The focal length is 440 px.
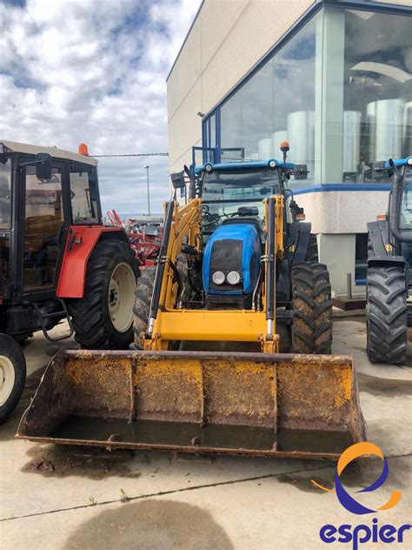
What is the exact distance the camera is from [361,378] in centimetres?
450

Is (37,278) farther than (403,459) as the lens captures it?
Yes

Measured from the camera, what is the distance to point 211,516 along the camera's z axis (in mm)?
2512

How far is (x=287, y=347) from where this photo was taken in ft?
17.2

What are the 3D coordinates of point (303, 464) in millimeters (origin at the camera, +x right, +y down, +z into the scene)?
(660, 1276, 3004)

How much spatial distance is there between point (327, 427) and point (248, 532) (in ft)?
3.25

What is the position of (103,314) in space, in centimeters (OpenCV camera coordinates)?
(-110, 43, 479)

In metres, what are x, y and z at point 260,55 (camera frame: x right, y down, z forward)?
(1.40, -5.67, 11.50)

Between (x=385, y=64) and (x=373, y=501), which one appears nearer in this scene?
(x=373, y=501)

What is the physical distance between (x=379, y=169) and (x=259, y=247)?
82.0 inches

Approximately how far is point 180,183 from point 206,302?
2.17 meters

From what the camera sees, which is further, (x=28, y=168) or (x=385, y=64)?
(x=385, y=64)

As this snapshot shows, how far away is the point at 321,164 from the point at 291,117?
6.04ft

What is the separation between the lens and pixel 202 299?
15.9 feet

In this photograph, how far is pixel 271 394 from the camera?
10.4 feet

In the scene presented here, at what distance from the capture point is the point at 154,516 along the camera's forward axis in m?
2.53

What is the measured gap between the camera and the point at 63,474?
9.73 ft

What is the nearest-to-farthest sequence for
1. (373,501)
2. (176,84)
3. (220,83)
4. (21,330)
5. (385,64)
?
1. (373,501)
2. (21,330)
3. (385,64)
4. (220,83)
5. (176,84)

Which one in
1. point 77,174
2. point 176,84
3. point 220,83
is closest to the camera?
point 77,174

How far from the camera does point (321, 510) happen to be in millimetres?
2529

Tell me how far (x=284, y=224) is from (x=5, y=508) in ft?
12.3

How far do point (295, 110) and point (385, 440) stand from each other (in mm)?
8312

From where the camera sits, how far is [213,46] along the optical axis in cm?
1581
